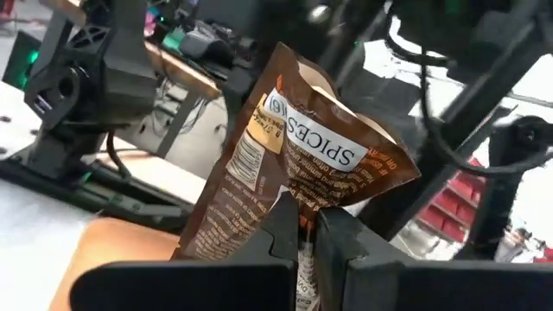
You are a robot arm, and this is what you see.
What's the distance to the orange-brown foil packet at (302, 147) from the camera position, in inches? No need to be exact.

It's roughly 4 in from the lens.

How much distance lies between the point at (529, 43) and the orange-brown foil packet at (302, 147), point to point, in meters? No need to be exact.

Around 0.35 m, point to point.

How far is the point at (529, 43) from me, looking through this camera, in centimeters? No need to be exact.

Roughly 29 cm from the viewpoint.

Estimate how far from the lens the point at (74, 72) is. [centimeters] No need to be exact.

About 25 cm from the camera.

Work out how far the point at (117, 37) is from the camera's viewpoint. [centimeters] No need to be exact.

Somewhere near 26 cm.

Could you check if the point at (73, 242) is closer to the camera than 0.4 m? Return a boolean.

true

